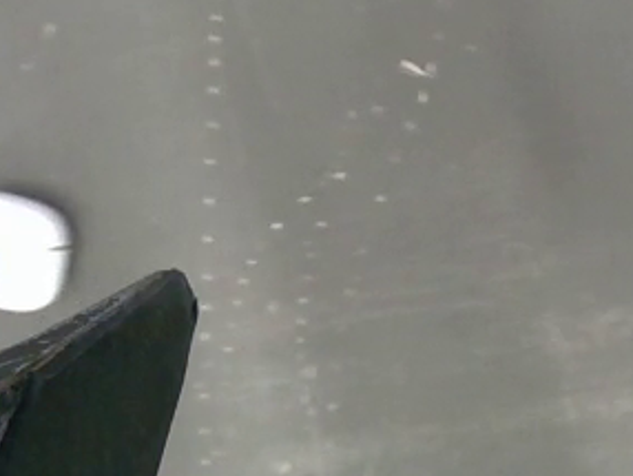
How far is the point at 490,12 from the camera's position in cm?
29.6

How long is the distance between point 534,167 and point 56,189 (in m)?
0.202

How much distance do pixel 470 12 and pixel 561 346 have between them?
12.3 cm

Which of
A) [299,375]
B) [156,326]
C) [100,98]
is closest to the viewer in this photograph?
[156,326]

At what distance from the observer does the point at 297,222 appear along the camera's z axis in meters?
0.338

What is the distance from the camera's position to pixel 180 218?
0.360 m

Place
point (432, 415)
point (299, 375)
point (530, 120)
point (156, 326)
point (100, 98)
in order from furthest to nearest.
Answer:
1. point (100, 98)
2. point (299, 375)
3. point (432, 415)
4. point (530, 120)
5. point (156, 326)

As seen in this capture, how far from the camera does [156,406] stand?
141mm

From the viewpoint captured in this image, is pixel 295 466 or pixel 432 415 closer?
pixel 432 415

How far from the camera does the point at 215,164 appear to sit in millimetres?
350

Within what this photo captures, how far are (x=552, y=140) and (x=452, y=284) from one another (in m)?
0.064

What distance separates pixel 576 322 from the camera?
0.296m

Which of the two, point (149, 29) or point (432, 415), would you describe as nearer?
point (432, 415)

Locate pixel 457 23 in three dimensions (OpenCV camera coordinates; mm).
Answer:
(50, -76, 302)

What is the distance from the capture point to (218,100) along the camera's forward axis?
0.346m

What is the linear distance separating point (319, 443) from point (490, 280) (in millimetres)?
95

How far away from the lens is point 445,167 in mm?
310

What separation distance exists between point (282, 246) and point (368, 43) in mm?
85

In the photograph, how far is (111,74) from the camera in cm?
36.5

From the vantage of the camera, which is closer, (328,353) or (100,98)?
(328,353)

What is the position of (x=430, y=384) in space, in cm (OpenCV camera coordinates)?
(4.3, 5.4, 32.3)

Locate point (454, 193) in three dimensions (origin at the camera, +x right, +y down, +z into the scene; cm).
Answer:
(5.0, -1.6, 31.0)

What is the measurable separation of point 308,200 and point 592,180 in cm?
10.7
